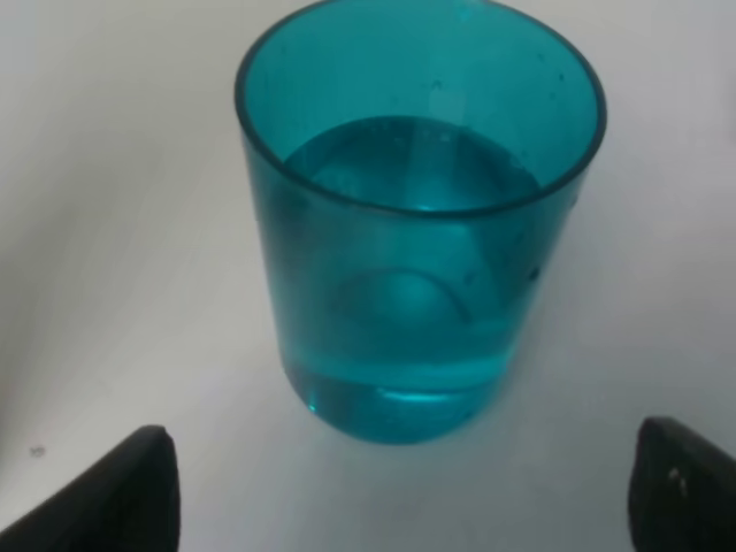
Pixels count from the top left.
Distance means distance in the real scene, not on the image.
[request] Measure how far point <32, 488> and point <650, 415> are from each other. Roughly is fine.
[reply] about 16 cm
[request] Which has the larger distance to the camera, point <636, 20> or point <40, 331>?
[reply] point <636, 20>
[request] Point <568, 29> and point <40, 331>: distance? Roughly is fine.
[reply] about 26 cm
